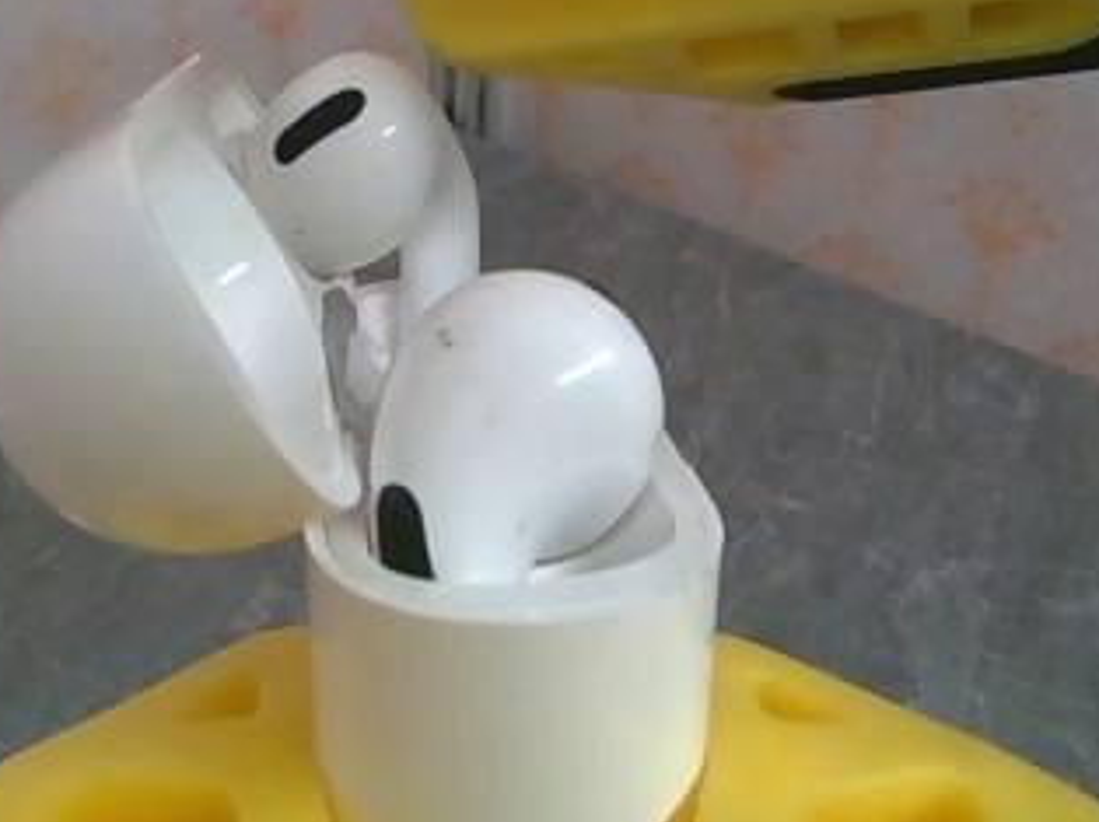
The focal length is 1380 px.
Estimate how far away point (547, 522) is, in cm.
7.3
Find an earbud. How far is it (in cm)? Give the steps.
Location: (519, 424)
Opposite edges: (518, 271), (518, 578)
Size in the image = 578 − 271 = 307 px
Real size ≈ 1.7 cm
Depth = focal length × real size ÷ size in the image = 1380 × 1.7 ÷ 307 = 7.6 cm
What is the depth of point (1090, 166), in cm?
65.0
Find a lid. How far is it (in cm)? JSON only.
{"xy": [145, 327], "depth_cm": 7.5}
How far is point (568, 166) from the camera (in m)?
0.857
